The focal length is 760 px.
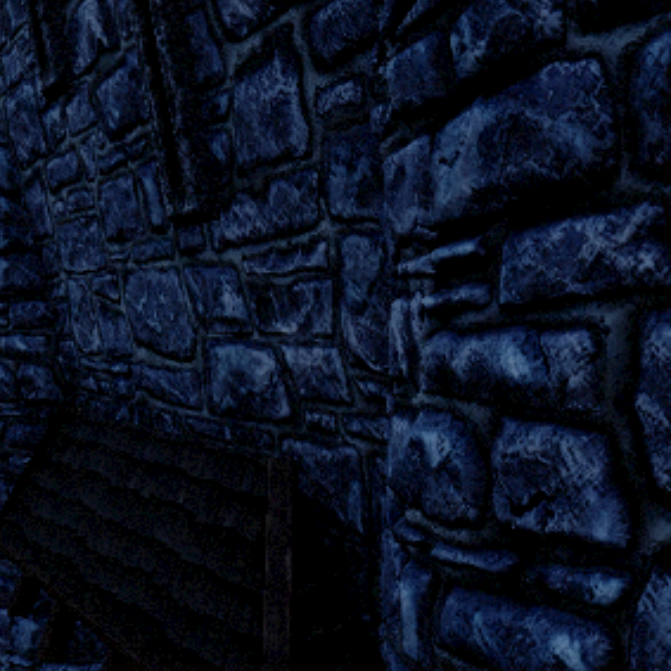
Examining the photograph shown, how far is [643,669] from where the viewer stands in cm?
246

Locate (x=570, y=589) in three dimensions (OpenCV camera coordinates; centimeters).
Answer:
(81, 87, 261)

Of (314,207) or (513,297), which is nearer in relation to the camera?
(513,297)

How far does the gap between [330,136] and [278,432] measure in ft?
6.90

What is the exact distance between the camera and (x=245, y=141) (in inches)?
188

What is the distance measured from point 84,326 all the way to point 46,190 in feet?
4.78

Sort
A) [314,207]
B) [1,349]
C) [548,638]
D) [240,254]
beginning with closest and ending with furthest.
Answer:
[548,638] < [314,207] < [240,254] < [1,349]

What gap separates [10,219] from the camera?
28.4 feet

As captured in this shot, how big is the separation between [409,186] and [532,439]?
1250 mm

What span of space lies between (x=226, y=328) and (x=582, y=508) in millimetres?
3403

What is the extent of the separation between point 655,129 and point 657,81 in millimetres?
141

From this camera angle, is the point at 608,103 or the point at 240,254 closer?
the point at 608,103

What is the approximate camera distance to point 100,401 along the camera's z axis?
26.1 feet

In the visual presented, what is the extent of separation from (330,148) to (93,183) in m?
3.51

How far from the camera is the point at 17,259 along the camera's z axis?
28.5ft

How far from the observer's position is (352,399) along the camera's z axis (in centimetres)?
445

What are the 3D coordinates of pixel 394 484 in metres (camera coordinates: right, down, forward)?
(0.29, 0.70, 3.60)

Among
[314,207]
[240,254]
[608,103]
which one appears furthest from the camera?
[240,254]

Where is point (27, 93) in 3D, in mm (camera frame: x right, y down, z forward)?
(-3108, -2467, 7758)

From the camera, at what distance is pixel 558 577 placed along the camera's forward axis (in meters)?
2.66

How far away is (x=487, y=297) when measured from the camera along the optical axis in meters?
2.91

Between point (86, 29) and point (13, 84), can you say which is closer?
point (86, 29)

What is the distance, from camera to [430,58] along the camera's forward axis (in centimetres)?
298
